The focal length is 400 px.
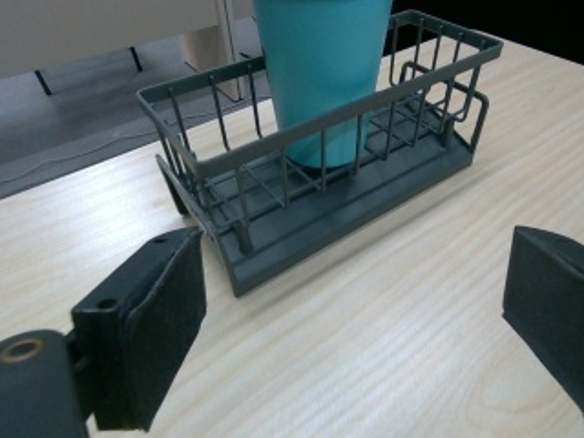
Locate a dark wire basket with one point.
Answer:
(347, 207)

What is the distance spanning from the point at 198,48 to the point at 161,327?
2.012 metres

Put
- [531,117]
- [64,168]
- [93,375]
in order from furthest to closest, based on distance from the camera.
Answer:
1. [64,168]
2. [531,117]
3. [93,375]

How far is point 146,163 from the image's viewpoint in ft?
1.203

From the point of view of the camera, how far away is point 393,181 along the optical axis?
0.302 m

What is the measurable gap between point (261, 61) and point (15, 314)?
0.225 m

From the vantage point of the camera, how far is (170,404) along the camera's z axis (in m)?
0.213

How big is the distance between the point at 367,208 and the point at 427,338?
0.333 feet

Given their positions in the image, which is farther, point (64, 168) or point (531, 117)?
point (64, 168)

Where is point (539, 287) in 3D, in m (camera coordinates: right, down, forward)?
(0.053, 0.015, 0.080)

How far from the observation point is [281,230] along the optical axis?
0.270m

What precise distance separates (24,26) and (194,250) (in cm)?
149.9

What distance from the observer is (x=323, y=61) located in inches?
8.09

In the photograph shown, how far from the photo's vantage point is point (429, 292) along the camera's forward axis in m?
0.248

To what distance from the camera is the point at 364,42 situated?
204 millimetres

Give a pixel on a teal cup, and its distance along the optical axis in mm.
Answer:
[323, 70], 210 mm

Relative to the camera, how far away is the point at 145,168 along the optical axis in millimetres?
361

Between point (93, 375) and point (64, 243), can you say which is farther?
point (64, 243)

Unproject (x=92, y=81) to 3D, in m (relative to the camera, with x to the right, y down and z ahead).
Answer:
(-0.957, -0.664, 1.980)
